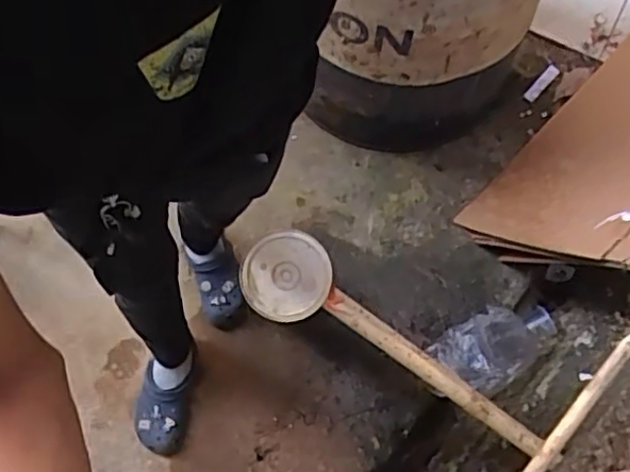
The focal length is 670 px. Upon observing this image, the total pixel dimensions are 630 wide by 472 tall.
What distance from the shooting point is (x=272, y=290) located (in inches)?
50.75

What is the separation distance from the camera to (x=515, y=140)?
5.694ft

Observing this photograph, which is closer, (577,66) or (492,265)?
(492,265)

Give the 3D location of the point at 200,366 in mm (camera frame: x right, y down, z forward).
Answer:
(-255, 291, 1498)

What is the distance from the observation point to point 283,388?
1.494 meters

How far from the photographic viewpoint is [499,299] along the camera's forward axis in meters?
1.564

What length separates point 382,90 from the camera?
158.4 centimetres

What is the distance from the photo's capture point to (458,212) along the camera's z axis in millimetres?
1655

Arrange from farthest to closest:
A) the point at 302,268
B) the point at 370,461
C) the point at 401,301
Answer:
the point at 401,301, the point at 370,461, the point at 302,268

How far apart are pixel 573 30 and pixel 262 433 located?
1347mm

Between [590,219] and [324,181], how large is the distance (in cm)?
62.6

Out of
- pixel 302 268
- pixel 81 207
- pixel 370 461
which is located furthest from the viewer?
pixel 370 461

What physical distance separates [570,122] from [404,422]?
0.861 m

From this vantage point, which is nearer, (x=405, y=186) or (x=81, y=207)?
(x=81, y=207)

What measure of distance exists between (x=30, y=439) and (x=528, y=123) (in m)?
1.616

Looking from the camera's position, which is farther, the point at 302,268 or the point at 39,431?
the point at 302,268

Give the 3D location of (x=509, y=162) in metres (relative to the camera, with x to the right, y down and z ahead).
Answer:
(0.491, -0.187, 1.716)

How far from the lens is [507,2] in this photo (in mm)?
1209

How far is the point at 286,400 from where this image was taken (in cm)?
148.5

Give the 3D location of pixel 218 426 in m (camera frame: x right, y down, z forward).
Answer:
(-0.208, 0.412, 1.452)

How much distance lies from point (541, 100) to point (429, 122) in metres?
0.382

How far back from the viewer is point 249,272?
4.270 ft

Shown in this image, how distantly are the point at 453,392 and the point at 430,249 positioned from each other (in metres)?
0.431
